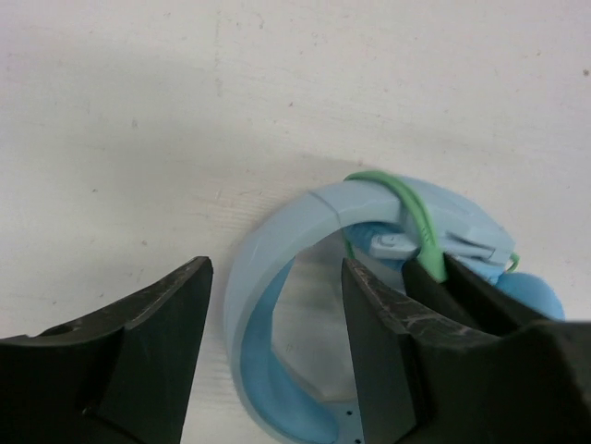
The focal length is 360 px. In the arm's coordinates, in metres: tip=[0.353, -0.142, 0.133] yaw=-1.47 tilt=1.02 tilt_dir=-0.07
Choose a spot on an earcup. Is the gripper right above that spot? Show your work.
Earcup: at (528, 289)
Going straight down, the gripper lands at: (256, 266)
Offset right in the picture ~ 0.169 m
Offset up in the picture ~ -0.013 m
Picture right, in the arm's axes = (cos(yaw), sin(yaw)) = (cos(-1.47), sin(-1.47)) = (0.101, -0.995)
Picture up, in the arm's axes = (-sin(yaw), cos(yaw)) = (0.995, 0.101)
Move = offset right * picture right + offset up * picture up = 0.169 * (0.101, -0.995) + (-0.013) * (0.995, 0.101) = (0.004, -0.169) m
New position = tip + move = (0.353, -0.142) + (0.004, -0.169) = (0.357, -0.311) m
Length of the move = sqrt(0.004**2 + (-0.169)**2) = 0.169 m
Lined up (within 0.02 m)? 0.169 >= 0.02, so no
